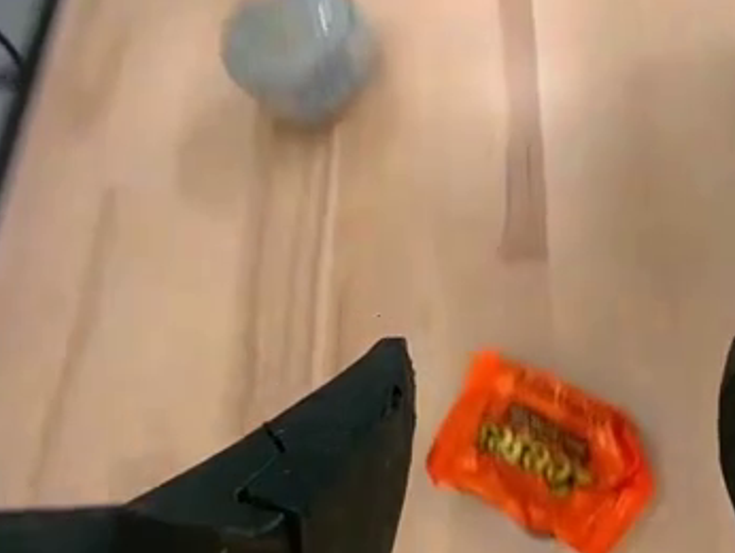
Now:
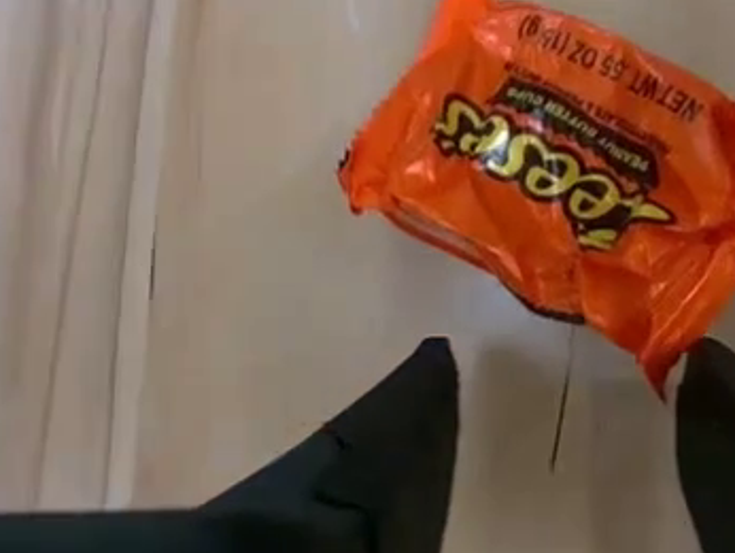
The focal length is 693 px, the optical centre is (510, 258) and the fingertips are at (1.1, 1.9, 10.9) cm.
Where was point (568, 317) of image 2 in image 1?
[547, 537]
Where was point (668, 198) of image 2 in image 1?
[595, 468]
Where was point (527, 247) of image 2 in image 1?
[525, 499]
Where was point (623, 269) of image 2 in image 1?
[573, 508]
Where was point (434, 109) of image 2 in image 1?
[473, 426]
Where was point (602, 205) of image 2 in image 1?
[563, 472]
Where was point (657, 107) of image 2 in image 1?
[585, 420]
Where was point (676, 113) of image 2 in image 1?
[594, 424]
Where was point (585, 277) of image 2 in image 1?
[555, 514]
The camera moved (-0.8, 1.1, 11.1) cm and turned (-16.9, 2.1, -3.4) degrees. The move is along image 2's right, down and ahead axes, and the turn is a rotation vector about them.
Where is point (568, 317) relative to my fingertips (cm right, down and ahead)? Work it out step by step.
Match in image 1: (547, 537)
Lens distortion: small
Without the rotation = (547, 537) rotated by (16.9, -2.1, 3.4) degrees = (510, 320)
Parallax in x = 510 − 568 = -58 px
Pixels from centre = 510 − 510 = 0 px
Depth = (focal length × move right − pixels from centre × move ahead) / parallax = (693 × (-0.8) − 0 × 11.1) / (-58) = (-554.4 − 0) / (-58) = -554.4 / (-58) = 9.6 cm
Right of the camera = (x − centre x) × depth / focal length = (568 − 510) × 9.6 / 693 = 0.8 cm
Down from the camera = (y − centre y) × depth / focal length = (317 − 258) × 9.6 / 693 = 0.8 cm
From the fingertips = (right, down, depth) − fingertips = (0.8, 0.8, 9.6) − (1.1, 1.9, 10.9) = (-0.3, -1.1, -1.3) cm
Between the fingers? maybe
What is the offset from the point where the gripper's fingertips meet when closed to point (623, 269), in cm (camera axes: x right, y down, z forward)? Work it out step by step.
Match in image 1: (573, 508)
Lens distortion: small
Without the rotation = (573, 508) rotated by (16.9, -2.1, 3.4) degrees = (536, 296)
Parallax in x = 536 − 623 = -87 px
Pixels from centre = 536 − 510 = 26 px
Depth = (focal length × move right − pixels from centre × move ahead) / parallax = (693 × (-0.8) − 26 × 11.1) / (-87) = (-554.4 − 288.6) / (-87) = -843 / (-87) = 9.7 cm
Right of the camera = (x − centre x) × depth / focal length = (623 − 510) × 9.7 / 693 = 1.6 cm
Down from the camera = (y − centre y) × depth / focal length = (269 − 258) × 9.7 / 693 = 0.2 cm
From the fingertips = (right, down, depth) − fingertips = (1.6, 0.2, 9.7) − (1.1, 1.9, 10.9) = (0.5, -1.7, -1.2) cm
Between the fingers? no
